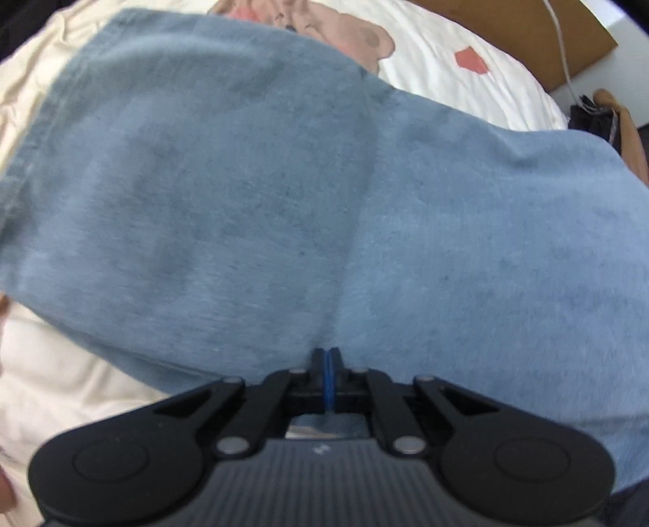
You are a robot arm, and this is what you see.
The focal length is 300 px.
### how far behind the surface at x=200, y=369, depth-wise, is the surface at x=314, y=61 (cm)? Round it.
4 centimeters.

### Please estimate how far the surface at x=206, y=361 lies from the surface at x=314, y=61.
A) 22 centimeters B) 11 centimeters C) 43 centimeters
A

### what's the real distance the surface at x=379, y=110 to the surface at x=83, y=165
A) 10 centimeters B) 22 centimeters C) 6 centimeters D) 15 centimeters
B

### Distance between the surface at x=200, y=369 and the surface at x=500, y=487 please
A) 22 centimeters B) 14 centimeters C) 9 centimeters D) 34 centimeters
B

### Compute the depth of the surface at x=206, y=361 in camera coordinates.
A) 14 centimeters B) 8 centimeters
A

### closest to cam between the surface at x=500, y=487 and the surface at x=355, y=264?
A) the surface at x=355, y=264 B) the surface at x=500, y=487
B

### From where this photo was taken, how far away is the surface at x=83, y=165?
A) 9 centimeters B) 6 centimeters C) 13 centimeters D) 4 centimeters
C

### What's the distance to the surface at x=379, y=110 from the camera position?
A) 21 centimeters B) 30 centimeters C) 42 centimeters
A

